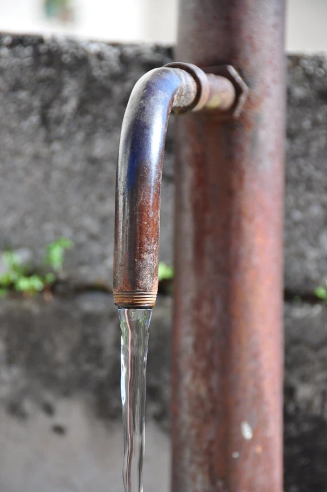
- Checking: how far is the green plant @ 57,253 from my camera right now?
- 65.3 centimeters
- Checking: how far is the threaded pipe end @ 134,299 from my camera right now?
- 40.1 centimeters
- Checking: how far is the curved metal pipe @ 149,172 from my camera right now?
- 40.7 centimeters
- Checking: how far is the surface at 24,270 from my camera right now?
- 65.2 centimeters
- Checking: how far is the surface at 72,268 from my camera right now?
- 65.4 centimeters
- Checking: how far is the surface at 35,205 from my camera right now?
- 65.4 centimeters
